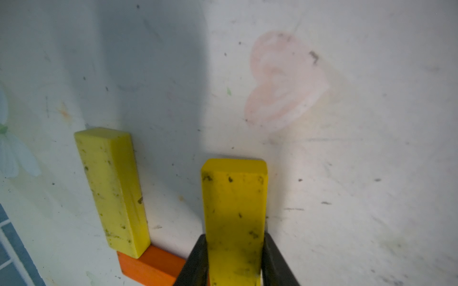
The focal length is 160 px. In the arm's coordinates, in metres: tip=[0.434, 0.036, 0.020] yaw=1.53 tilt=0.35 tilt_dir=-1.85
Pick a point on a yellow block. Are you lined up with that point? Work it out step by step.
Yellow block: pixel (234, 198)
Going straight down, the gripper lands at: (232, 240)
Offset right in the image ≈ 0.005 m
Offset up in the image ≈ 0.036 m
Image right, in the arm's axes = (cos(yaw), sin(yaw)) = (cos(1.53), sin(1.53)) = (0.041, 0.999)
Image up, in the arm's axes = (-sin(yaw), cos(yaw)) = (-0.999, 0.041)
Move = offset right × image right + offset up × image up = 0.005 × (0.041, 0.999) + 0.036 × (-0.999, 0.041) = (-0.036, 0.006) m
New position = tip + move = (0.434, 0.036) + (-0.036, 0.006) = (0.398, 0.042) m
Length of the move = √((-0.036)² + 0.006²) = 0.036 m
Lined up (within 0.02 m)? 0.036 ≥ 0.02, so no
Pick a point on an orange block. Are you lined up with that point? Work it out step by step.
Orange block: pixel (151, 267)
Going straight down, the gripper lands at: (232, 240)
Offset right in the image ≈ -0.058 m
Offset up in the image ≈ -0.036 m
Image right, in the arm's axes = (cos(yaw), sin(yaw)) = (cos(1.53), sin(1.53)) = (0.041, 0.999)
Image up, in the arm's axes = (-sin(yaw), cos(yaw)) = (-0.999, 0.041)
Move = offset right × image right + offset up × image up = -0.058 × (0.041, 0.999) + (-0.036) × (-0.999, 0.041) = (0.034, -0.059) m
New position = tip + move = (0.434, 0.036) + (0.034, -0.059) = (0.468, -0.023) m
Length of the move = √(0.034² + (-0.059)²) = 0.068 m
Lined up (within 0.02 m)? 0.068 ≥ 0.02, so no
